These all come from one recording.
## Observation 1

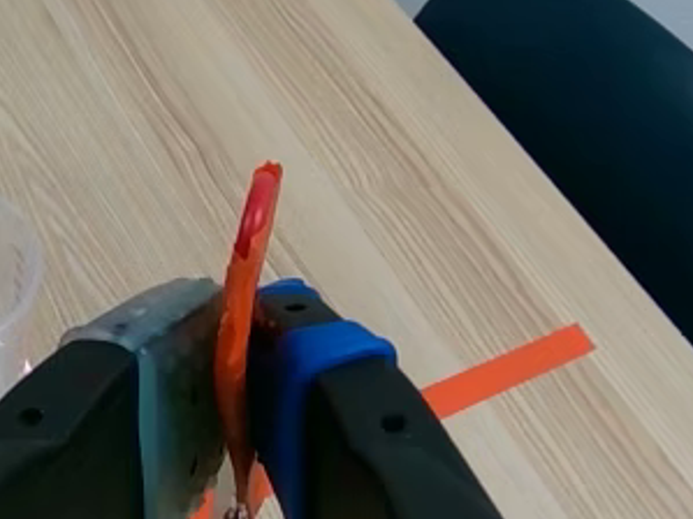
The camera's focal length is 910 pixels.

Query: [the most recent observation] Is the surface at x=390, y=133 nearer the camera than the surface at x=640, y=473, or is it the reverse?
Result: surface at x=640, y=473
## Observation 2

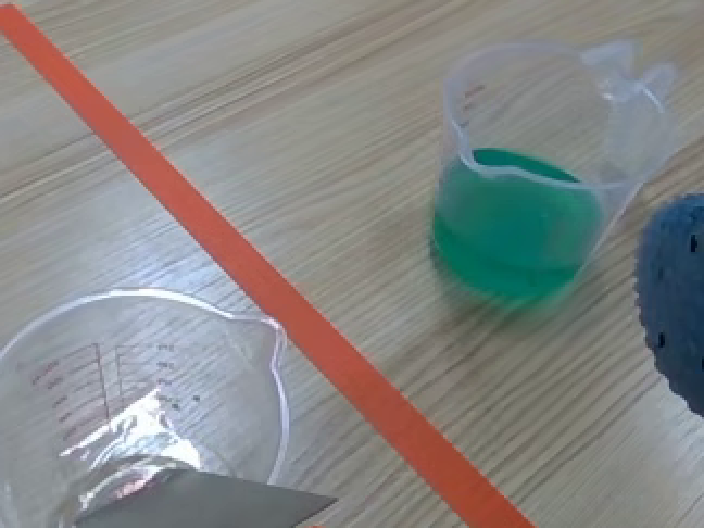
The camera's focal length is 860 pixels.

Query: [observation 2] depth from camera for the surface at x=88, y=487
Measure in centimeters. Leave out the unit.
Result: 31.9
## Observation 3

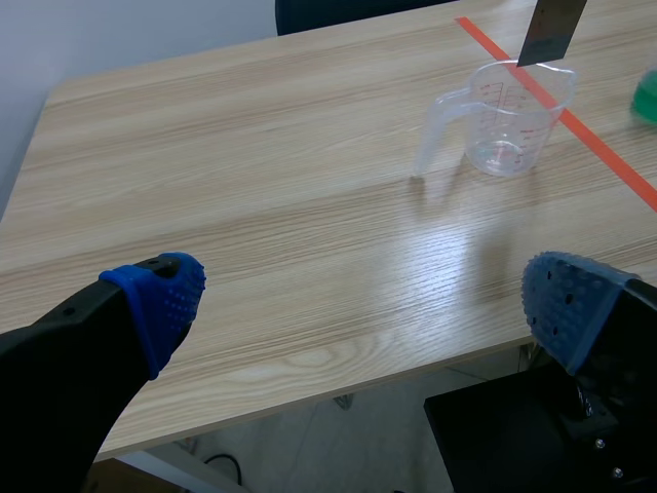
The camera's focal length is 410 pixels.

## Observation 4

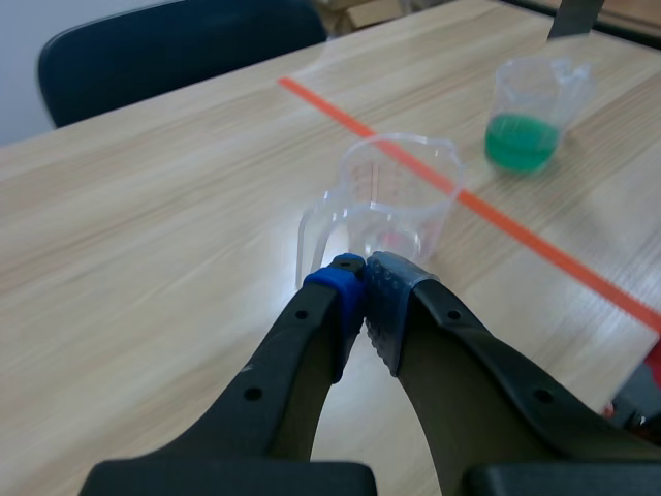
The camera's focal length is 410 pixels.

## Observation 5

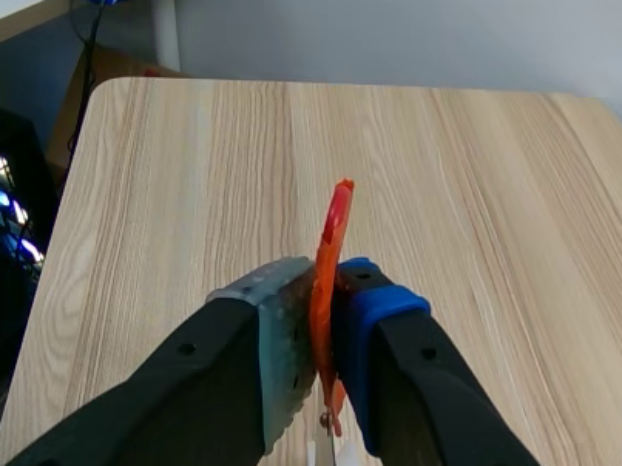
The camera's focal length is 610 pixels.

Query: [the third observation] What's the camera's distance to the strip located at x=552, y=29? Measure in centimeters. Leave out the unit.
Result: 29.2
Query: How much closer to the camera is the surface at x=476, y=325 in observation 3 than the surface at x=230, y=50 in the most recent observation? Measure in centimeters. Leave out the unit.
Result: 63.2
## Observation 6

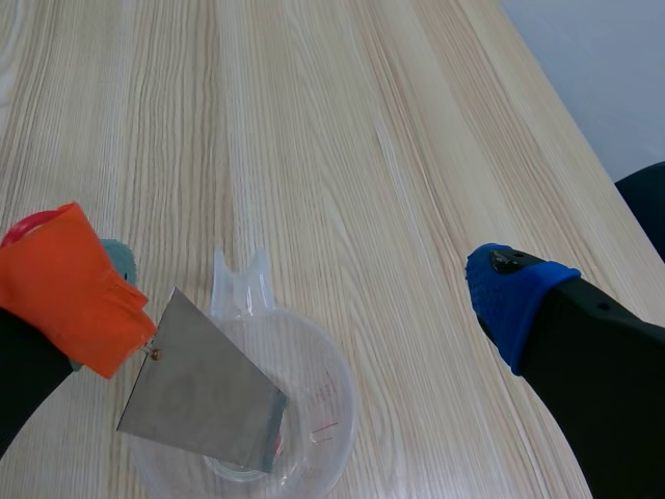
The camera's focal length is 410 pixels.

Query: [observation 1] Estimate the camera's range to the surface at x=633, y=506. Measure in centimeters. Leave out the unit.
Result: 47.3
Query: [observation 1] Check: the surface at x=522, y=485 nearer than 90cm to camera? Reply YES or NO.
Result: YES
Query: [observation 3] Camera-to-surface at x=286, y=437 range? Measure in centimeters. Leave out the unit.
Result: 100.3
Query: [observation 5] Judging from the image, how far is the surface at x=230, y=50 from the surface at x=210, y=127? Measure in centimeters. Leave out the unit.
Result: 37.2
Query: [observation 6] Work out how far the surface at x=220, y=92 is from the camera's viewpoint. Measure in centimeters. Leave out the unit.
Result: 37.4
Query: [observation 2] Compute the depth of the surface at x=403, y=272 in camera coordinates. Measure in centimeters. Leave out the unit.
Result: 41.1
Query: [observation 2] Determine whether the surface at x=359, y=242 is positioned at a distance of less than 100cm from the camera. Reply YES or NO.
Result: YES
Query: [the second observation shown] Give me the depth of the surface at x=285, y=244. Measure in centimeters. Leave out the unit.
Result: 41.3
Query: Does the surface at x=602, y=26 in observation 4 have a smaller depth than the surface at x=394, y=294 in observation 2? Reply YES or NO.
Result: NO
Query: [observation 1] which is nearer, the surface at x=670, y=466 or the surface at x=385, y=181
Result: surface at x=670, y=466
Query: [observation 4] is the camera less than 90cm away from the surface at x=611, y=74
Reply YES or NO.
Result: YES
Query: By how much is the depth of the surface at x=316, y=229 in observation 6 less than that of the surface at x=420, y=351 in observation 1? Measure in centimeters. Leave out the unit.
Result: 18.0
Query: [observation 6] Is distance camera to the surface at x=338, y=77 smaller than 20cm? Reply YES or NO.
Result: NO
